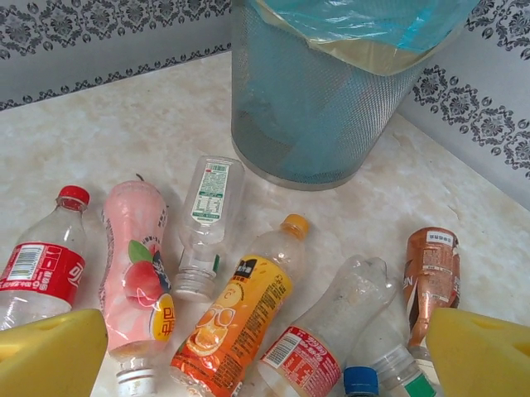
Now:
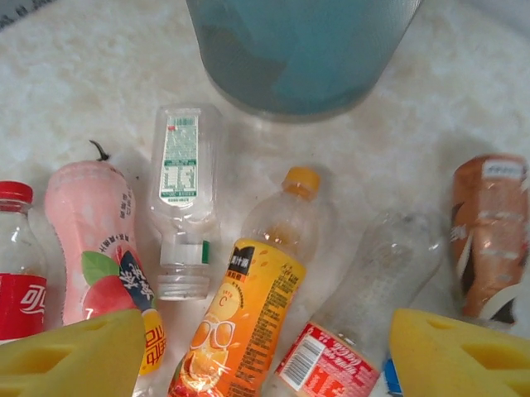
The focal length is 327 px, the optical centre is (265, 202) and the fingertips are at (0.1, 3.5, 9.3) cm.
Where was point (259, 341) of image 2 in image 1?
[251, 327]
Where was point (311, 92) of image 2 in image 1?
[309, 167]
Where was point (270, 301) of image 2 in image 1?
[264, 300]
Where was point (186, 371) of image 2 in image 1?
[192, 341]
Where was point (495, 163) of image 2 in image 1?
[435, 232]
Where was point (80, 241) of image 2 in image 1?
[130, 233]
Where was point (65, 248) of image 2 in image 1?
[115, 237]
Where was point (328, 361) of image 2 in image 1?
[302, 349]
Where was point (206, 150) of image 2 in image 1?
[231, 190]
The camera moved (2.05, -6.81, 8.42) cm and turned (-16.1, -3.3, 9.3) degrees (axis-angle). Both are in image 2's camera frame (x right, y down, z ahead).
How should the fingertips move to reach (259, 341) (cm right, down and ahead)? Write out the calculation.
Match in image 1: (251, 327)
Lens distortion: small
Without the rotation = (251, 327) rotated by (16.1, 3.3, -9.3) degrees = (282, 229)
Shift in y = 229 - 341 = -112 px
Pixels from centre = 229 - 202 = 27 px
Depth = (focal length × move down - pixels from centre × move ahead) / shift = (327 × (-6.81) - 27 × 8.42) / (-112) = (-2226.87 - 227.34) / (-112) = -2454.21 / (-112) = 21.9 cm
Right of the camera = (x - centre x) × depth / focal length = (259 - 265) × 21.9 / 327 = -0.4 cm
Down from the camera = (y - centre y) × depth / focal length = (341 - 202) × 21.9 / 327 = 9.3 cm
Offset = (right, down, depth) - fingertips = (-0.4, 9.3, 21.9) - (0.1, 3.5, 9.3) = (-0.5, 5.8, 12.6) cm
Between the fingers? no
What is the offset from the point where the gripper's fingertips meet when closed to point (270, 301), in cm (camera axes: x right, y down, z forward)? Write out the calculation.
Match in image 1: (264, 300)
Lens distortion: small
Without the rotation = (264, 300) rotated by (16.1, 3.3, -9.3) degrees = (290, 203)
Shift in y = 203 - 301 = -98 px
Pixels from centre = 203 - 202 = 1 px
Depth = (focal length × move down - pixels from centre × move ahead) / shift = (327 × (-6.81) - 1 × 8.42) / (-98) = (-2226.87 - 8.42) / (-98) = -2235.29 / (-98) = 22.8 cm
Right of the camera = (x - centre x) × depth / focal length = (270 - 265) × 22.8 / 327 = 0.3 cm
Down from the camera = (y - centre y) × depth / focal length = (301 - 202) × 22.8 / 327 = 6.9 cm
Offset = (right, down, depth) - fingertips = (0.3, 6.9, 22.8) - (0.1, 3.5, 9.3) = (0.2, 3.4, 13.5) cm
Between the fingers? no
